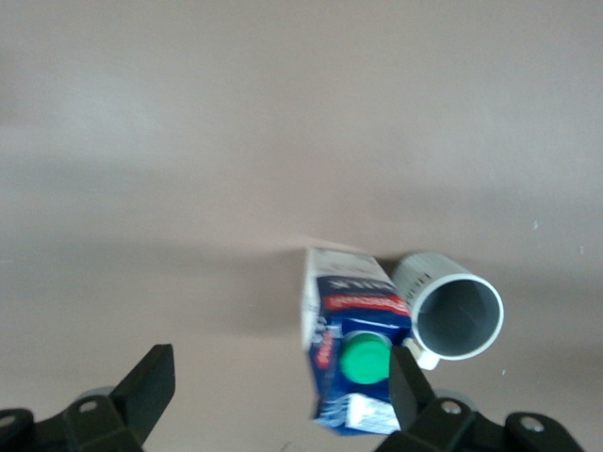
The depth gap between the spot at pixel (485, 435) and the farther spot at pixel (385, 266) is 31.7 cm.
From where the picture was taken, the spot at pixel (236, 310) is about 42.7 cm away.
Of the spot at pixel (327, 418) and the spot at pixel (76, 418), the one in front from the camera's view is the spot at pixel (76, 418).
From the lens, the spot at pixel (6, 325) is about 42.8 cm away.
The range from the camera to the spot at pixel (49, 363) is 43.9 cm.
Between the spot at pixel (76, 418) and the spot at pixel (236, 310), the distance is 33.0 cm.
